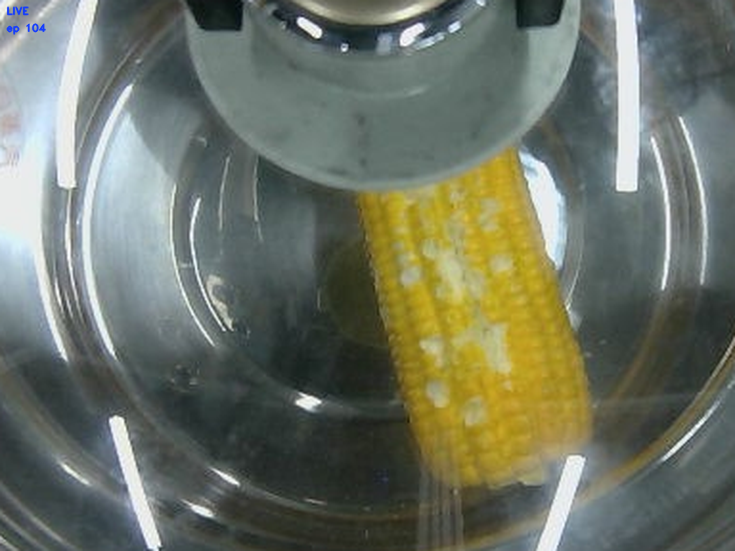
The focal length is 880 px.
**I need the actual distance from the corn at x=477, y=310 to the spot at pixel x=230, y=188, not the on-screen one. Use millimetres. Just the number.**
103

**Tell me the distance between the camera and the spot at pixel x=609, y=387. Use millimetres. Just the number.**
244

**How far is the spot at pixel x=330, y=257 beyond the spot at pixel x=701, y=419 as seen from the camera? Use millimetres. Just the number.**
100

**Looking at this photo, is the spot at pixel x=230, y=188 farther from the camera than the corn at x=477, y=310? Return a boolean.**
True

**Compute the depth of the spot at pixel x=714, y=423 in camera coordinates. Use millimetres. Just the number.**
189

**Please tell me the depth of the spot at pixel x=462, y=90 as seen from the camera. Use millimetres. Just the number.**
154

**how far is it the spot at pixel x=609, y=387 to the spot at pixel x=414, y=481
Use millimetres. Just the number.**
61

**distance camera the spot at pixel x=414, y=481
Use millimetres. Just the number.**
236

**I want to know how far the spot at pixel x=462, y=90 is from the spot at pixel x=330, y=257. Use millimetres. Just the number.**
143

